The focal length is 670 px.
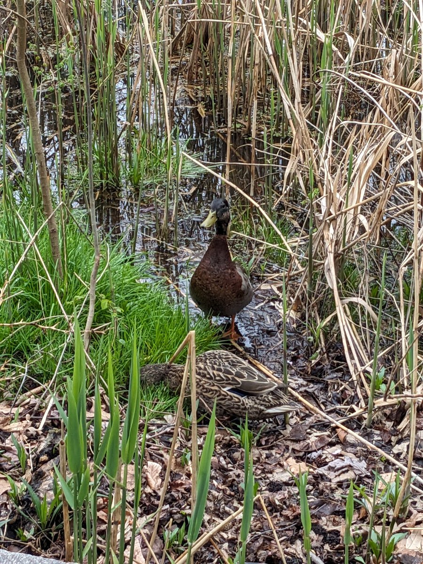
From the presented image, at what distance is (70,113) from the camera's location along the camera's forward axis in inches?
269

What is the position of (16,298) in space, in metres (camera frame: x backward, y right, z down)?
(-3.49, -1.02, 0.08)

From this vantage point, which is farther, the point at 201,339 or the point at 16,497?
the point at 201,339

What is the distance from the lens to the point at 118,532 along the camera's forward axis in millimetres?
2463

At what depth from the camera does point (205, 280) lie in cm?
402

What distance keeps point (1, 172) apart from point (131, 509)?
408cm

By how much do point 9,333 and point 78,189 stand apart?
87.0 inches

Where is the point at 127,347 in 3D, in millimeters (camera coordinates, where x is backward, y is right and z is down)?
(-3453, -437, 339)

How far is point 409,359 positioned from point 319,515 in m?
0.75

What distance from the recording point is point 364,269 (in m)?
4.08

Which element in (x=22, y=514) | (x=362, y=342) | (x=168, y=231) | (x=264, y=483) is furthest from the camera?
(x=168, y=231)

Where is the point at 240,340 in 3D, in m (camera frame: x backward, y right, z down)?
(-4.18, 0.18, 0.37)

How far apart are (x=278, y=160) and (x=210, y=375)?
11.5ft

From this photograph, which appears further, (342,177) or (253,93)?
(253,93)

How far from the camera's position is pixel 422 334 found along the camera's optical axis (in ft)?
13.0

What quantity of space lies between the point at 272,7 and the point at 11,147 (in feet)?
8.60

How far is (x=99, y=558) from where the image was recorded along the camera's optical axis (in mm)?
2416

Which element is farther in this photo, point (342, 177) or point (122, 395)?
point (342, 177)

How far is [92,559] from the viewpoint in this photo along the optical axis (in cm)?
177

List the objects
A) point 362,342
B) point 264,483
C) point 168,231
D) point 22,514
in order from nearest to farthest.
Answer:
point 22,514, point 264,483, point 362,342, point 168,231

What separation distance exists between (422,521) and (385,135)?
2.07 metres

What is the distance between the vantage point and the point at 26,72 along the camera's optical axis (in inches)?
119

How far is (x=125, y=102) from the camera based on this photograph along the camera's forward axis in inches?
269
